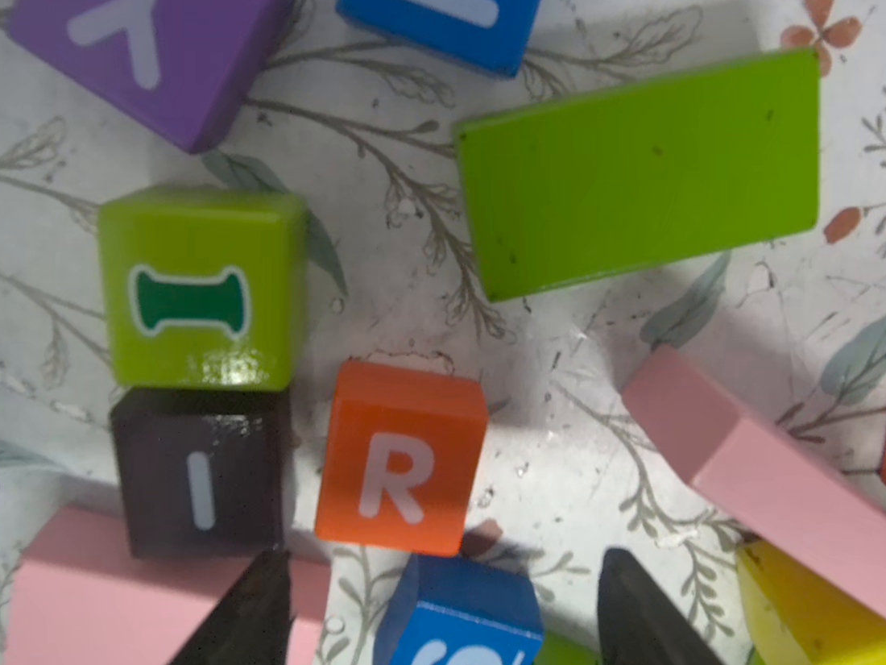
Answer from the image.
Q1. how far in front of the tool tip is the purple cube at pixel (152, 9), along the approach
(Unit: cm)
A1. ~2.8 cm

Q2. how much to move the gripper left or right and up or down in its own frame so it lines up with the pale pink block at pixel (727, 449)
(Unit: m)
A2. 0.046 m right and 0.021 m up

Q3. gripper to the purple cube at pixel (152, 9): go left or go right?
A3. Left

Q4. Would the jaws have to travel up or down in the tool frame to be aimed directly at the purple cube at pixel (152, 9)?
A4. Up

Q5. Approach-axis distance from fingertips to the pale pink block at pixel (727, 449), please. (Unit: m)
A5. ~0.007 m

